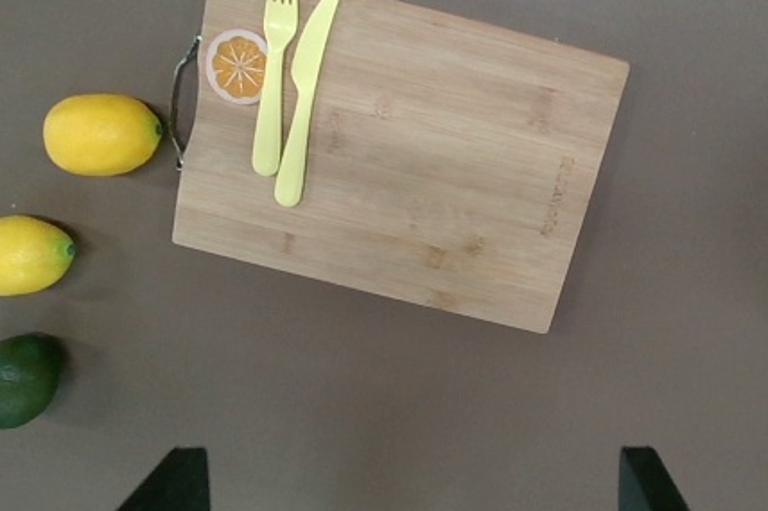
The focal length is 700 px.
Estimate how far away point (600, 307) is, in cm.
60.2
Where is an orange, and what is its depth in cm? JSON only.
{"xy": [235, 56], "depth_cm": 54.1}
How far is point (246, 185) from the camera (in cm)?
57.1
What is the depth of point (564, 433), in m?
0.633
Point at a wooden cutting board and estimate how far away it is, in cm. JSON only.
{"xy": [460, 133], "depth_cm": 55.6}
